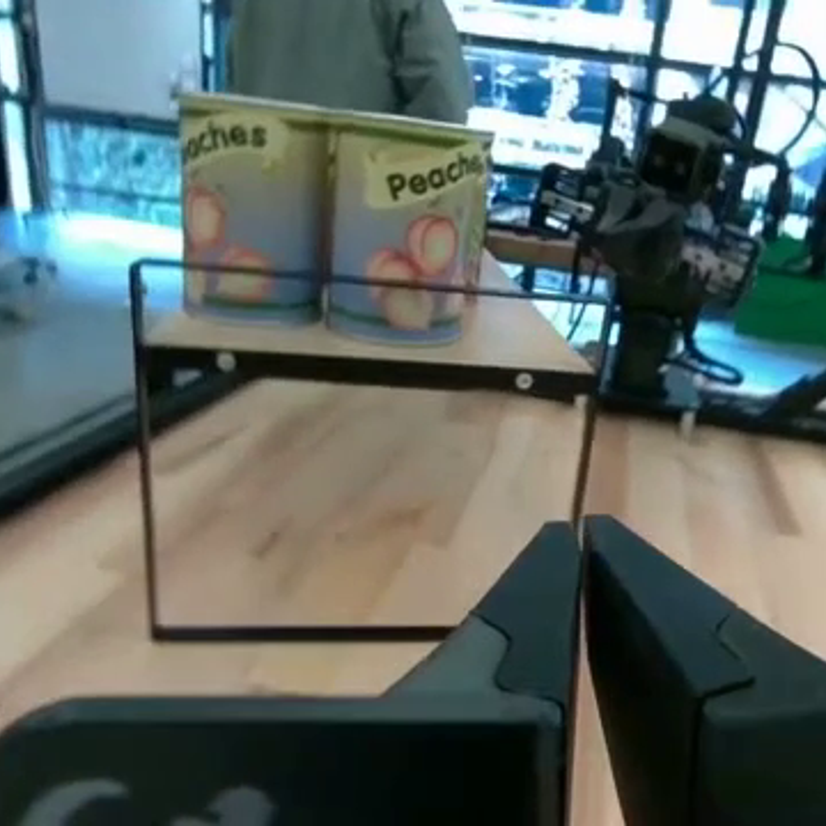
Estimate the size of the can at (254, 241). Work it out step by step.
Actual span ≈ 9.5 cm
Edges: (254, 99), (254, 322)
Apparent span = 322 - 99 = 223 px
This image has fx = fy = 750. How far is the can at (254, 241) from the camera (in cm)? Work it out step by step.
Distance = focal length × actual span / apparent span = 750 × 9.5 / 223 = 32.0 cm
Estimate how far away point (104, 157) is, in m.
3.985
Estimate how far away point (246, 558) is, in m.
0.426
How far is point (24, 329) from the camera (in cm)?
316.7
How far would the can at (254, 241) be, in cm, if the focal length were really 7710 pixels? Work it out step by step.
Distance = focal length × actual span / apparent span = 7710 × 9.5 / 223 = 328.5 cm
